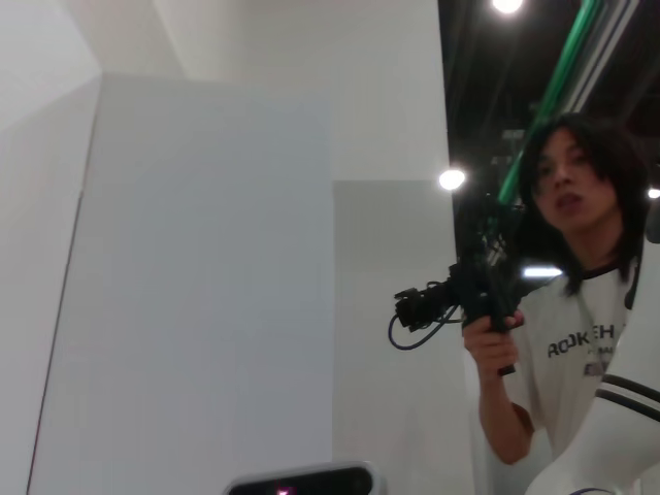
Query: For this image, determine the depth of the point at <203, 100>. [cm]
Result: 103cm
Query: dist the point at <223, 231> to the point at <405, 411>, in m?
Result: 1.03m
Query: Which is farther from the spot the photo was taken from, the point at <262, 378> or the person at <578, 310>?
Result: The person at <578, 310>
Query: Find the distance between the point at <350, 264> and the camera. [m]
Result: 1.97m
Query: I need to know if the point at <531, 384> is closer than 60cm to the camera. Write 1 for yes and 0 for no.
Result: 0
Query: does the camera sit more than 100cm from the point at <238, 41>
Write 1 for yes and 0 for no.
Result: 1
